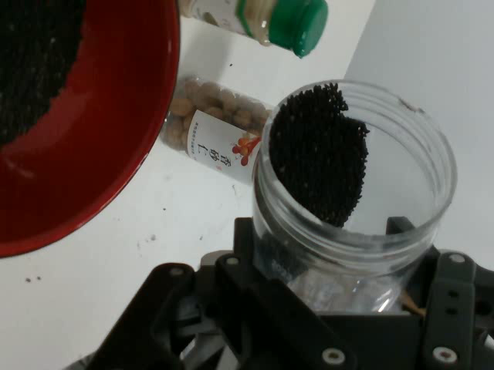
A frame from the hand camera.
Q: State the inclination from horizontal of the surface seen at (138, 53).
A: 71°
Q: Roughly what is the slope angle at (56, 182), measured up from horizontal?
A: 70°
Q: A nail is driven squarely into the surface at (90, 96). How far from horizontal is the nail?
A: 33°
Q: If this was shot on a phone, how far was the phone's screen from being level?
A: 68°
